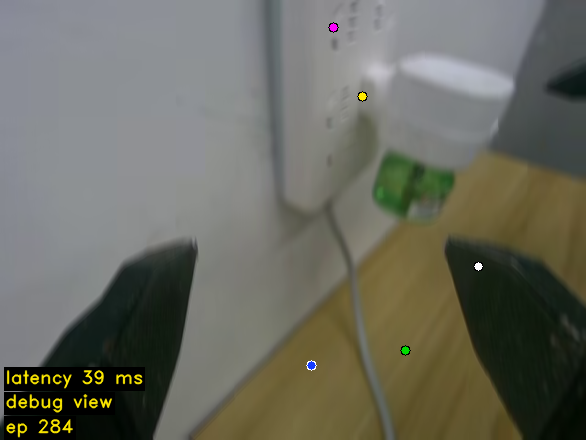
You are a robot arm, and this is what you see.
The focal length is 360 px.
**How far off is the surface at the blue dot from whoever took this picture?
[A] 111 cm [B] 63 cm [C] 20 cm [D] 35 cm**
[D] 35 cm

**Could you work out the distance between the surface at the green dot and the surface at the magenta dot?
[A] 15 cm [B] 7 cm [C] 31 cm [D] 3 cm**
[C] 31 cm

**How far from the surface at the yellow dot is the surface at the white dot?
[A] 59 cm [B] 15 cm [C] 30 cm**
[B] 15 cm

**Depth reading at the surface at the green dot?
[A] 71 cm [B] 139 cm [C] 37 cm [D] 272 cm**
[C] 37 cm

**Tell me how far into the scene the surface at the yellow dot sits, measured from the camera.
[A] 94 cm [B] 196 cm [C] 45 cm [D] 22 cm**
[D] 22 cm

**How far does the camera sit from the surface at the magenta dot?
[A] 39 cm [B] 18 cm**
[B] 18 cm

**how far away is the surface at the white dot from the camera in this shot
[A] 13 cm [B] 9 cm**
[B] 9 cm

